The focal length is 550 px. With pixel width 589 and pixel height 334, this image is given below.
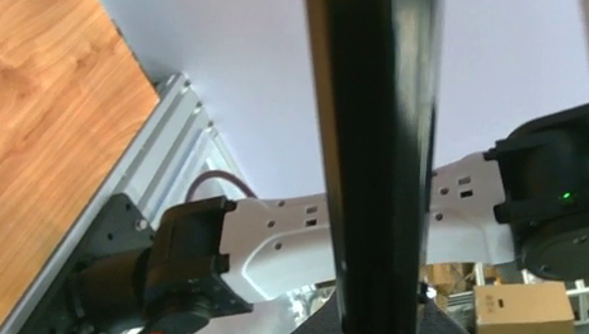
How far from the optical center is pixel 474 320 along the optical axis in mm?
3744

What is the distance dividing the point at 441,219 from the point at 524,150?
0.07 meters

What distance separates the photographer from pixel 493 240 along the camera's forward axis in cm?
32.0

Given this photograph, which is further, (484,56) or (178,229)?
(484,56)

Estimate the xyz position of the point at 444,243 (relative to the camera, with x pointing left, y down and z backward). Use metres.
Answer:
(-0.095, 0.048, -0.334)

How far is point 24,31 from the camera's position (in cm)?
48.8

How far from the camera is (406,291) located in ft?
0.20

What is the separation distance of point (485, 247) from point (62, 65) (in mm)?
393

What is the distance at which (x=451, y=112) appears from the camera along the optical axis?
66.4 cm

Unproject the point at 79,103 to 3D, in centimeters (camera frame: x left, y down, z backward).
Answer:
(18.6, -5.5, -52.6)

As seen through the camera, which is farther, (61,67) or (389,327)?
(61,67)

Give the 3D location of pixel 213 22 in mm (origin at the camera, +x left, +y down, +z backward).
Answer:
(86, -162, -650)

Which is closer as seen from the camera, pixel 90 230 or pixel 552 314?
pixel 90 230

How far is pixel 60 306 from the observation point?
1.431 ft

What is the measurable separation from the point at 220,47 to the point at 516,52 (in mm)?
341

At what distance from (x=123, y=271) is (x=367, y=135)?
16.52 inches

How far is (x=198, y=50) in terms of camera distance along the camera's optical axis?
676 millimetres

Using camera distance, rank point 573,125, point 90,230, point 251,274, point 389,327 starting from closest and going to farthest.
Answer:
1. point 389,327
2. point 573,125
3. point 251,274
4. point 90,230

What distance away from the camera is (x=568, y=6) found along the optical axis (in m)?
0.56

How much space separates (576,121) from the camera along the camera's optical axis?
0.31 m

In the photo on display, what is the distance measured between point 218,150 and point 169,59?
126 millimetres

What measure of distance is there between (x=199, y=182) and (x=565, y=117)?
0.43 metres

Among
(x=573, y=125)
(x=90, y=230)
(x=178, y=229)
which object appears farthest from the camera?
(x=90, y=230)
